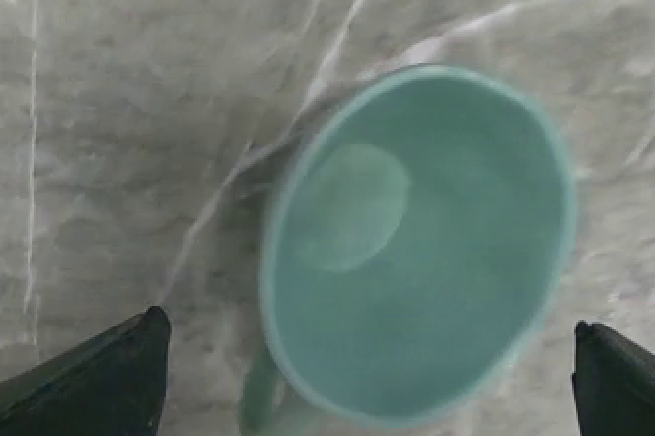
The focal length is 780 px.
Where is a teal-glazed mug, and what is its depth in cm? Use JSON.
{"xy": [423, 219], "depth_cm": 24.8}
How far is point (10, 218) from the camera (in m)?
0.21
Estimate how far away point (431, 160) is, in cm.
23.8
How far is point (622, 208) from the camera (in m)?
0.30
